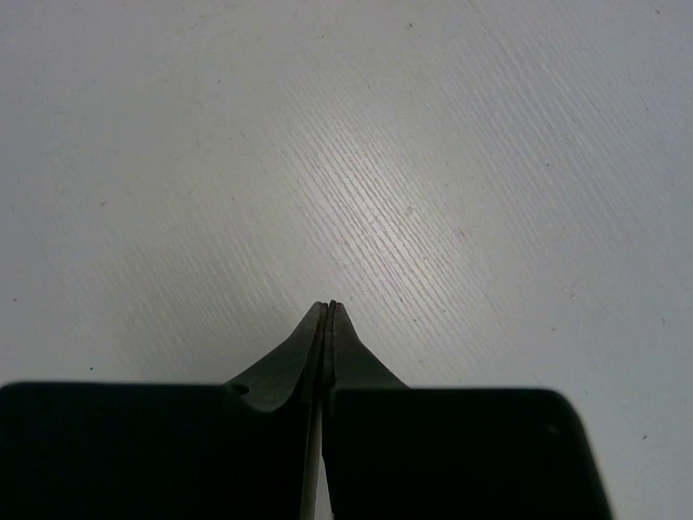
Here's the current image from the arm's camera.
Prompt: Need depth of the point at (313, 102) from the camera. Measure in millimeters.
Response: about 245 millimeters

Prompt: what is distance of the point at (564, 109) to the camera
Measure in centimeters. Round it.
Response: about 25 centimeters

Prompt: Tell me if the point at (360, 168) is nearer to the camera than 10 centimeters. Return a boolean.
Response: false

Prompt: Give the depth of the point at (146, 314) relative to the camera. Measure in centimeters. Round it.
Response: about 23 centimeters

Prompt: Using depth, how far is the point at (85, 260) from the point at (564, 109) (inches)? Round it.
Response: about 11 inches

